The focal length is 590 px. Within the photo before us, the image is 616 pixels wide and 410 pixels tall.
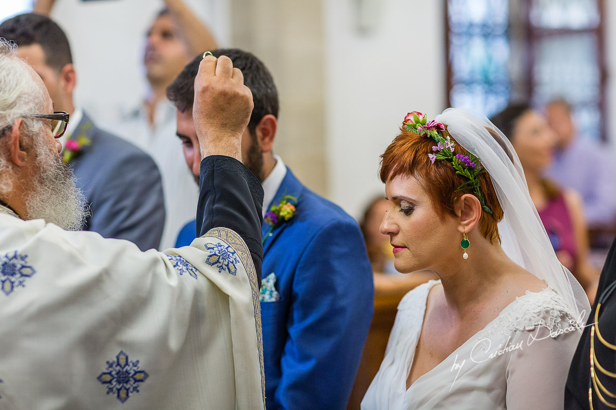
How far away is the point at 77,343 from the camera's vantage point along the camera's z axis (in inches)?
50.0

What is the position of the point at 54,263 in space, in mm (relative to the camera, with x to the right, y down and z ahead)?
(-548, 128, 1283)

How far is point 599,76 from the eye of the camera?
8305 millimetres

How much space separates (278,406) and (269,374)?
10 centimetres

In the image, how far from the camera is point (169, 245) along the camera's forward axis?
144 inches

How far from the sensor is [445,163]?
1813 millimetres

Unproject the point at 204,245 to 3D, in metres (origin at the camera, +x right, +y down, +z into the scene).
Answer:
(-0.25, 0.10, 1.45)

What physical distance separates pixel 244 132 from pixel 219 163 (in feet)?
1.53

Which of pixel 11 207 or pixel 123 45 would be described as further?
pixel 123 45

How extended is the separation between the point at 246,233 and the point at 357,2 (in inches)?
232

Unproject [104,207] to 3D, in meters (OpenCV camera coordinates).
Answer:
(-0.90, 0.01, 2.62)

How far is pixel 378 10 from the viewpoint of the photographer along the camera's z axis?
6.95 m

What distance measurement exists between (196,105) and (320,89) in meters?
4.76

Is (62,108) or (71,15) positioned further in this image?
(71,15)

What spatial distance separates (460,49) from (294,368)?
262 inches

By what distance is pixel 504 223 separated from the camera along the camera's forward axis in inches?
78.7

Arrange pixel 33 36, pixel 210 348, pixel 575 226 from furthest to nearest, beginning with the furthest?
pixel 575 226, pixel 33 36, pixel 210 348

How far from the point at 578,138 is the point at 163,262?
7944 mm

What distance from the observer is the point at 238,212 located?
1537 millimetres

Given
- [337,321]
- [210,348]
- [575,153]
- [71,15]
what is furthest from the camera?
[575,153]

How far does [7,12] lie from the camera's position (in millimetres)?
5082

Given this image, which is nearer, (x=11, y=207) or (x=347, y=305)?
(x=11, y=207)

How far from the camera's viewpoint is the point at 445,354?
188cm
